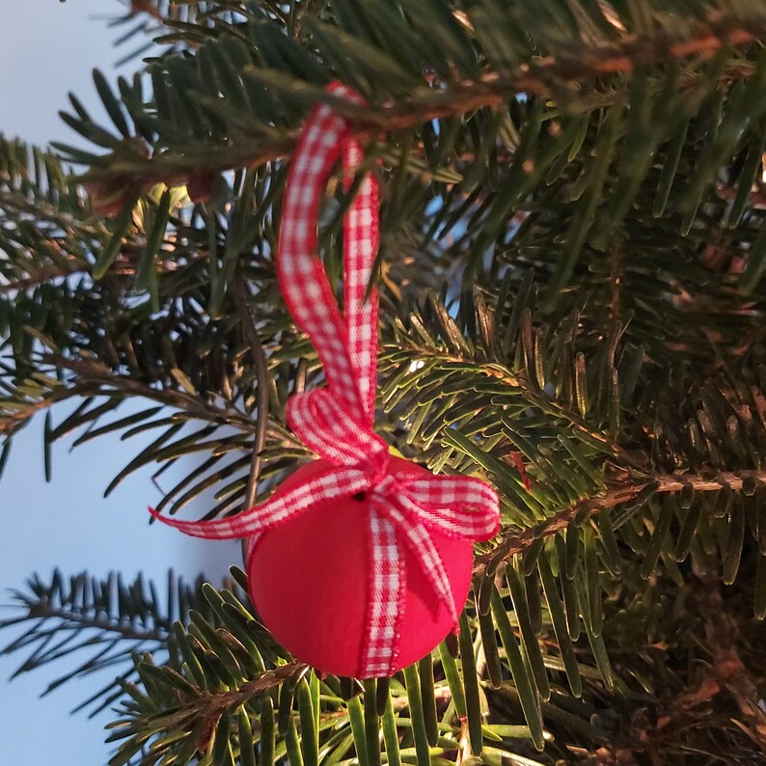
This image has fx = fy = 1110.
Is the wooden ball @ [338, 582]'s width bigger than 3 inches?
no
